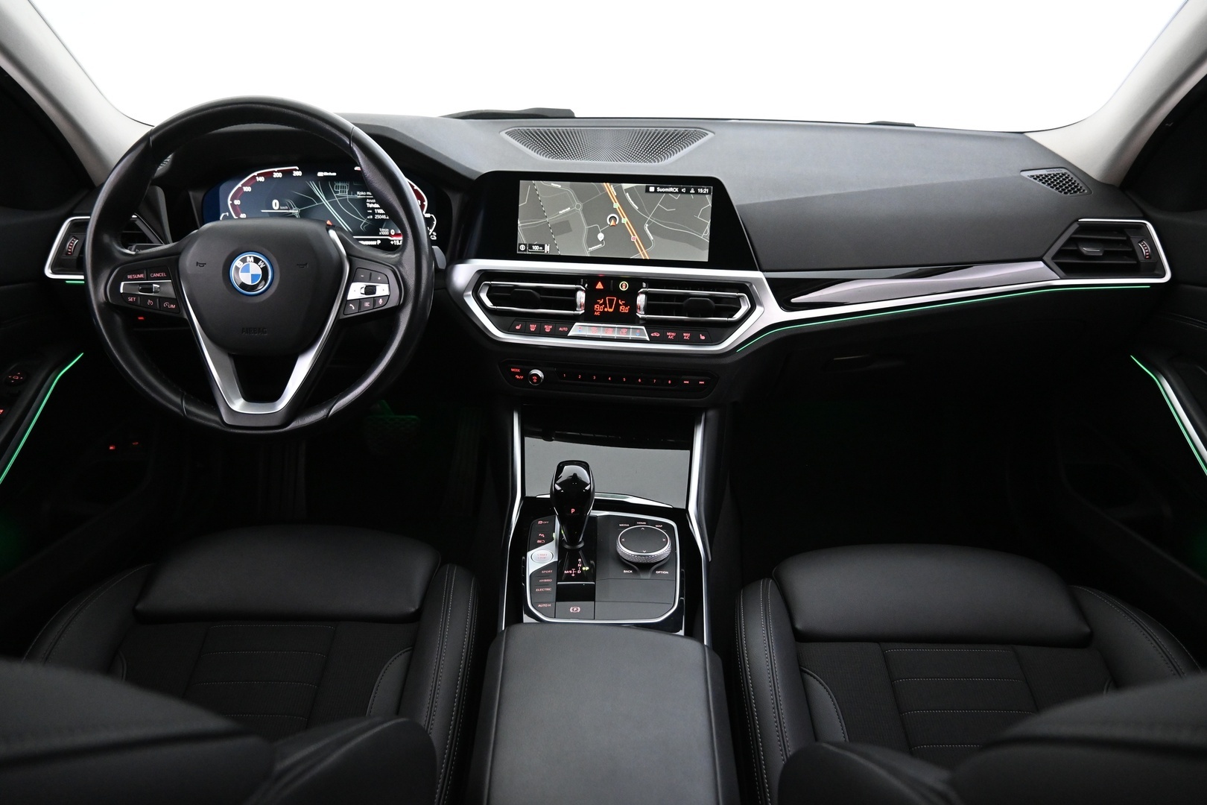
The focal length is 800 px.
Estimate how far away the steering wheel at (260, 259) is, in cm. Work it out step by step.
Opposite edges: (85, 266), (435, 266)
True span ≈ 39.3 cm
Apparent span = 435 - 85 = 350 px
Distance from the camera = focal length * true span / apparent span = 800 * 39.3 / 350 = 89.8 cm
